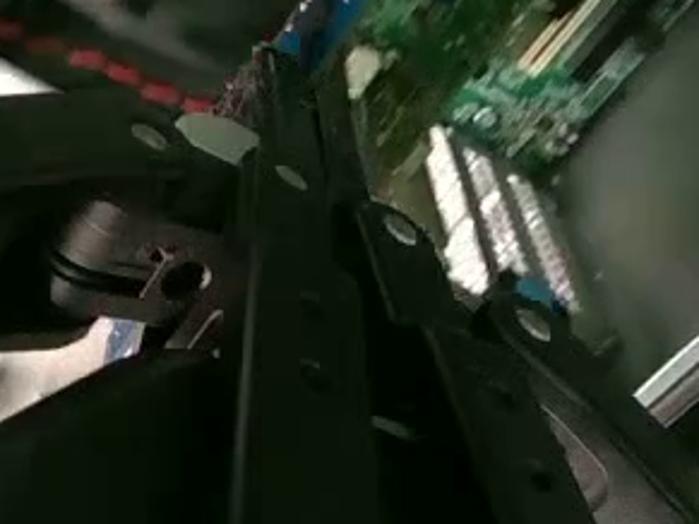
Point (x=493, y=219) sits 34.0 cm from the camera.
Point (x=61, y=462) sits 7.3 cm from the camera.
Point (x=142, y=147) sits 11.2 cm from the camera.
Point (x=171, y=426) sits 8.3 cm from the camera.
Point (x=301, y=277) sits 10.2 cm from the camera.
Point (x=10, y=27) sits 20.4 cm from the camera.
